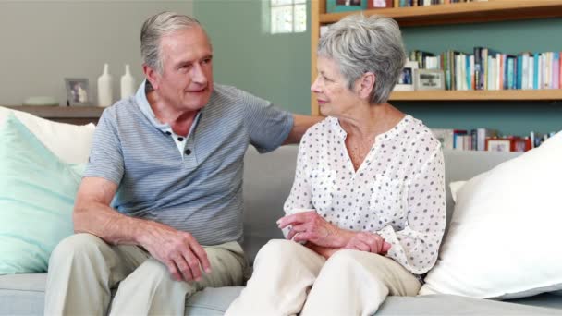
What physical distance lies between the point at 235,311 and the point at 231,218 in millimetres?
535

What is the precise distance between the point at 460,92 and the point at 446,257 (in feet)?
7.26

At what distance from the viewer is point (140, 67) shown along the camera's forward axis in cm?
462

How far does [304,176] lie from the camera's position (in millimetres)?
1805

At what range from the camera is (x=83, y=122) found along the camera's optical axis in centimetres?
396

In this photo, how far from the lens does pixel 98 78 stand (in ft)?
14.0

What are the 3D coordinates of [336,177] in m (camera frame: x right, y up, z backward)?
(0.14, -0.05, -1.75)

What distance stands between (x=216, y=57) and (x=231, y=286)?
3.38 metres

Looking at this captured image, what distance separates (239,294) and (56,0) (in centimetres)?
305

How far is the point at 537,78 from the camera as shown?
357 centimetres

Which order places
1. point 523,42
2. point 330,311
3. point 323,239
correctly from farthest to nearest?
1. point 523,42
2. point 323,239
3. point 330,311

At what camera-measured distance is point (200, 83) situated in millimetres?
1879

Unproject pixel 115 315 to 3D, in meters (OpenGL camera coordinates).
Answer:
(-0.37, -0.35, -1.56)

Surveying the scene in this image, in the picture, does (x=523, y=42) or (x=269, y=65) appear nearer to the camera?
(x=523, y=42)

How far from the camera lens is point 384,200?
1659 mm

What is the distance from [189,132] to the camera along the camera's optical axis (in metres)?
1.92

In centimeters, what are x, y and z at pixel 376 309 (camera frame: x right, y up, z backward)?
(19, -30, -140)

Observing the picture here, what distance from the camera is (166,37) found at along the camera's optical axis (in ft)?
6.19

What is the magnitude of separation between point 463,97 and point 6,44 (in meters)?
2.47

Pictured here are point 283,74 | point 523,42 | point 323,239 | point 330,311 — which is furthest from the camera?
point 283,74

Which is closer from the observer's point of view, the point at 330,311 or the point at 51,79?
the point at 330,311

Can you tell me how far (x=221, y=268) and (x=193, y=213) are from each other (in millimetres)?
189

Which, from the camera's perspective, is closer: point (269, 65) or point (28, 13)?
point (28, 13)
